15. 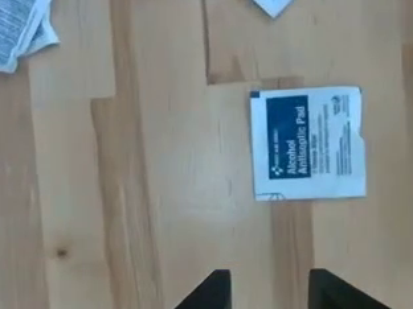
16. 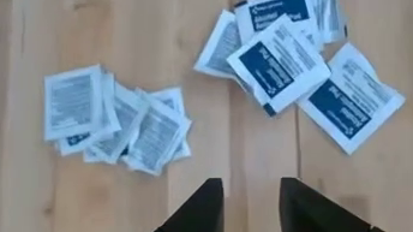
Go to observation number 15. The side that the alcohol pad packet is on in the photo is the right.
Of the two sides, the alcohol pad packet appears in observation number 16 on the right.
